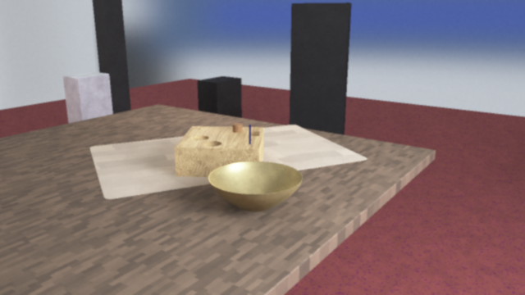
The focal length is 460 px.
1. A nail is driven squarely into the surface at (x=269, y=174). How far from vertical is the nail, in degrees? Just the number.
49
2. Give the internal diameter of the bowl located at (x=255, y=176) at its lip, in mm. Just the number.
189
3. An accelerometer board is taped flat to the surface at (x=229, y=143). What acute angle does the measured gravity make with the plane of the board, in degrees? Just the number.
90
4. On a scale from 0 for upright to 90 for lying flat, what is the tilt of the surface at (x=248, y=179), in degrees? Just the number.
47
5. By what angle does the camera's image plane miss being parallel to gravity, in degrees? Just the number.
17
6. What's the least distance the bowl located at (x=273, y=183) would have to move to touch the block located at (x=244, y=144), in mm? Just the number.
61
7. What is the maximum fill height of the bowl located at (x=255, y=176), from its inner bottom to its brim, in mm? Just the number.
60
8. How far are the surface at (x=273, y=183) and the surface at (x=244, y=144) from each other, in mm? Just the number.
161
